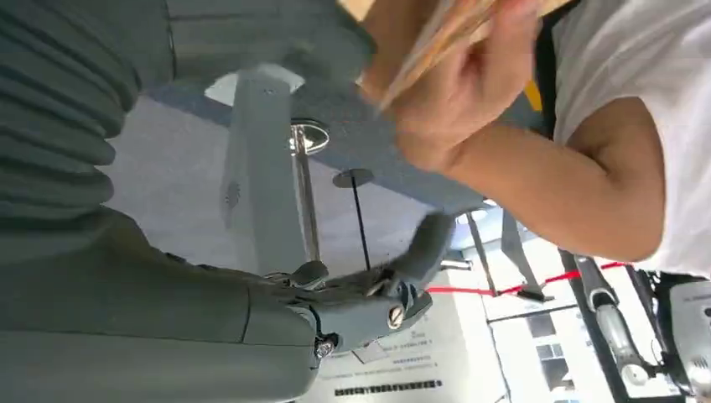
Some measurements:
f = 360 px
How far from the camera would you say the spot at column 687, row 295 is? In m, please.
1.27 metres or so.
depth from camera for the spot at column 415, row 363
In m, please.
About 5.07 metres from the camera.
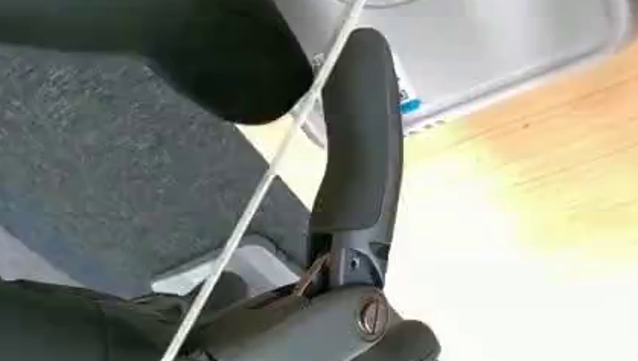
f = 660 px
How far from the camera would you say the spot at column 414, row 282 is? In m, please.
0.26 metres or so.
depth from camera for the spot at column 434, row 177
In m, please.
About 0.22 metres from the camera.
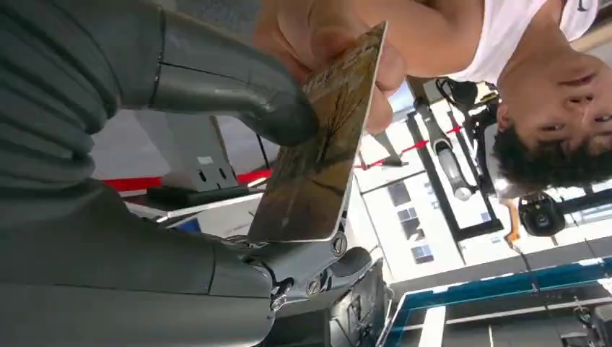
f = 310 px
How far from the camera would you say the spot at column 547, row 210 is? In m, please.
1.62 metres or so.
depth from camera for the spot at column 521, row 210
In m, please.
About 1.67 metres from the camera.
